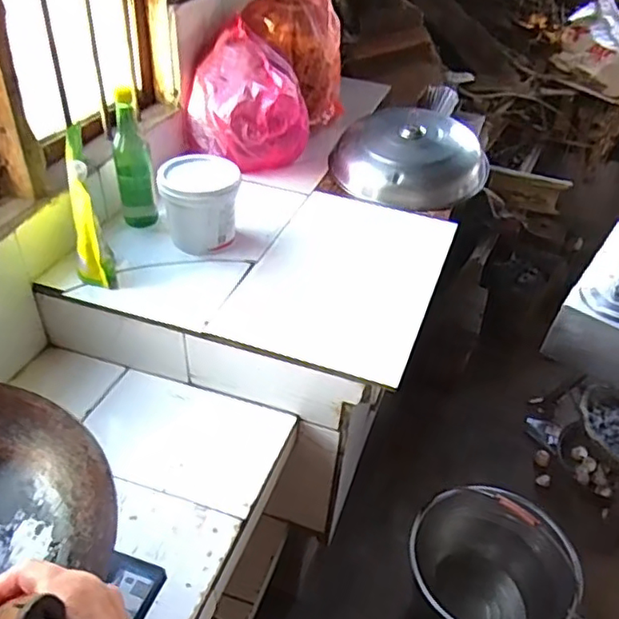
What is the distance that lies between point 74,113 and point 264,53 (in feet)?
1.27

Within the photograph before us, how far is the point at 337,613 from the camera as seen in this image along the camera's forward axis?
4.616ft

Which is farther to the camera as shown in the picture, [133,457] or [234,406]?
[234,406]

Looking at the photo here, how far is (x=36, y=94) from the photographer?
967mm

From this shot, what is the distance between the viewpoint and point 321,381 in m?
0.93

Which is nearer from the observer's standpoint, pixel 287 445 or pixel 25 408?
pixel 25 408

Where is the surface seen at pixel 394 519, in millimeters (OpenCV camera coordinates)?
(208, 512, 1465)

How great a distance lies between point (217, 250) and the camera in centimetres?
107.8

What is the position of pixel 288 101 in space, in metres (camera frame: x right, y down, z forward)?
(-0.042, -0.415, 1.257)

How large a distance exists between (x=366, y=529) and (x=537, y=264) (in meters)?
1.09

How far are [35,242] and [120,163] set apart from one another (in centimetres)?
20.2

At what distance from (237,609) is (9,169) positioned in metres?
0.78

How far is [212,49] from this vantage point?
51.24 inches

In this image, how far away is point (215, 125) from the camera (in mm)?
1299

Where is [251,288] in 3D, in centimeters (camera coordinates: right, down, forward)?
(-9.5, -3.4, 101.9)

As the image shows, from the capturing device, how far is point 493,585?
51.48 inches

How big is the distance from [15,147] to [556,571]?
1236 mm

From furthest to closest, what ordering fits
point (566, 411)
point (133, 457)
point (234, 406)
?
1. point (566, 411)
2. point (234, 406)
3. point (133, 457)

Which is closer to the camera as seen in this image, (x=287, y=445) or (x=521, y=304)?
(x=287, y=445)

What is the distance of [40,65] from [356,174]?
2.096 ft

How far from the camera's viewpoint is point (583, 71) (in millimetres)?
2355

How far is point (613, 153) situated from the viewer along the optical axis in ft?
7.68

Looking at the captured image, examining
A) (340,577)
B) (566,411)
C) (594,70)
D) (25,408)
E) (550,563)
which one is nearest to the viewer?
(25,408)
